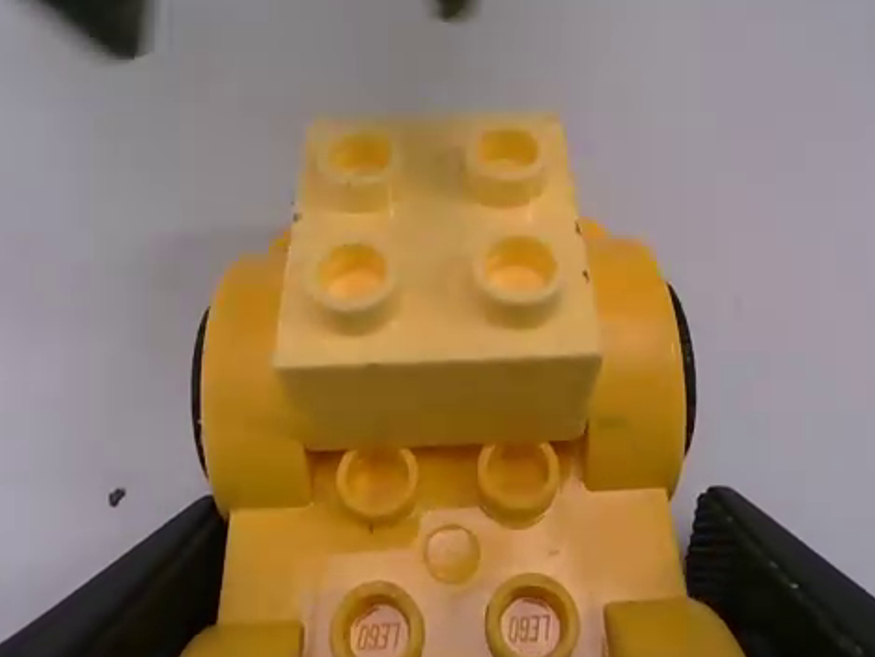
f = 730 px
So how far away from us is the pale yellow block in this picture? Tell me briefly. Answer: Around 7.6 centimeters.
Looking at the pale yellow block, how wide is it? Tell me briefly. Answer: 3.2 centimeters, roughly.
